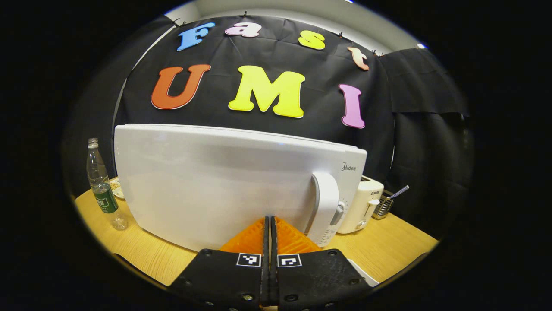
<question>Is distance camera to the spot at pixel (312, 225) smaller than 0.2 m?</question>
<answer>Yep</answer>
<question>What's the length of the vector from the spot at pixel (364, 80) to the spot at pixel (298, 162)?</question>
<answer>Roughly 0.889 m</answer>
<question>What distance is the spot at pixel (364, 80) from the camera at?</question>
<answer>Roughly 0.593 m</answer>
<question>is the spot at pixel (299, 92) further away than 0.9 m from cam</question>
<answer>Nope</answer>
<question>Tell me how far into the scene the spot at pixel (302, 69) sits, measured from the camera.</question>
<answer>Roughly 0.579 m</answer>
